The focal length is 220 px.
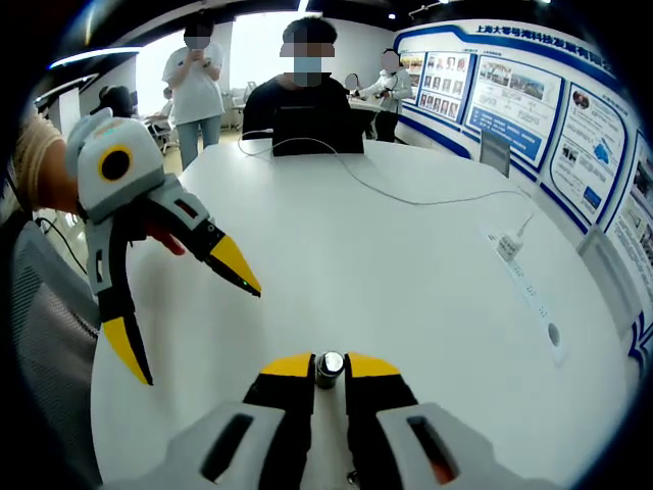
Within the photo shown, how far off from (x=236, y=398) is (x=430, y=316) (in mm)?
191

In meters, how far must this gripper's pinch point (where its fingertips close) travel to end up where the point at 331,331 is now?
0.053

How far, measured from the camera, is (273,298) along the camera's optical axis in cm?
19.5

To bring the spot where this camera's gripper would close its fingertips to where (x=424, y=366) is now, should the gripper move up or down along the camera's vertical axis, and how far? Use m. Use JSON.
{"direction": "down", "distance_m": 0.039}

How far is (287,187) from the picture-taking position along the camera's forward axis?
34.7 centimetres

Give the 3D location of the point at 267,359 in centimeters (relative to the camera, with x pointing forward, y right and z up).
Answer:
(15.3, -5.0, -8.6)

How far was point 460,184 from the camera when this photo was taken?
1.530 feet

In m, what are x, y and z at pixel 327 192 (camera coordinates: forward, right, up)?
(0.344, -0.006, 0.099)

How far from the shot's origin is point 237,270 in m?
0.137

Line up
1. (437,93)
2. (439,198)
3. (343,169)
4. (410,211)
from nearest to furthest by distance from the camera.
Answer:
(410,211), (439,198), (343,169), (437,93)

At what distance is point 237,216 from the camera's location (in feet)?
0.917

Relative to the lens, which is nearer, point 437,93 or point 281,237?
point 281,237

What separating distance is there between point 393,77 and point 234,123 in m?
3.223

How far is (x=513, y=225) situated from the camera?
367 millimetres

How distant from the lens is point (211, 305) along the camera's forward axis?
18.0 centimetres

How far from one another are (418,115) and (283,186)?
11.294ft

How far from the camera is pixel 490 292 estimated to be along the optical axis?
222 mm

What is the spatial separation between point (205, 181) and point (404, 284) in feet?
1.279

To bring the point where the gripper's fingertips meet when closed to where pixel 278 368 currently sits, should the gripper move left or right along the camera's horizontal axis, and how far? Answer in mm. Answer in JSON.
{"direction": "left", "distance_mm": 26}

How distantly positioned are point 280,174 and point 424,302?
0.332 m

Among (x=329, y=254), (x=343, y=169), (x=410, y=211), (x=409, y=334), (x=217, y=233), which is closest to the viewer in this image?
(x=217, y=233)

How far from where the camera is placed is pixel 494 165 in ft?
4.174

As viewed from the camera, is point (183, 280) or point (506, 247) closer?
point (183, 280)

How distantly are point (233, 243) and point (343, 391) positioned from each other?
138mm

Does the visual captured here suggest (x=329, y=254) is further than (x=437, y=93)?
No

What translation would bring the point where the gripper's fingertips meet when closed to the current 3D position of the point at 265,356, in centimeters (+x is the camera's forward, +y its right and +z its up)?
(2.9, -5.6, -2.2)

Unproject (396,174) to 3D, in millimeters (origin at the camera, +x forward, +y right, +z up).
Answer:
(438, 146, 174)
